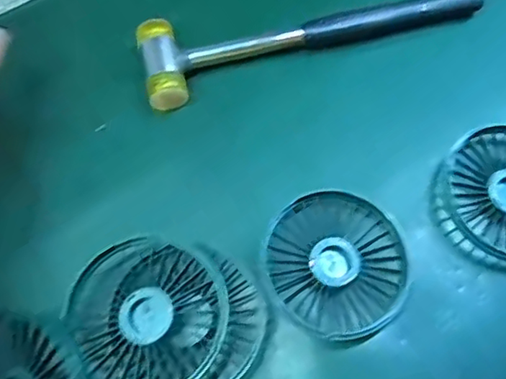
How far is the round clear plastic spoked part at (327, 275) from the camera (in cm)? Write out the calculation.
Endpoints: (333, 190), (333, 343)
Physical size ≈ 9.2 cm
Size in the image = 343 − 190 = 153 px
Focal length ≈ 570 px
Depth = focal length × physical size / size in the image = 570 × 9.2 / 153 = 34.3 cm
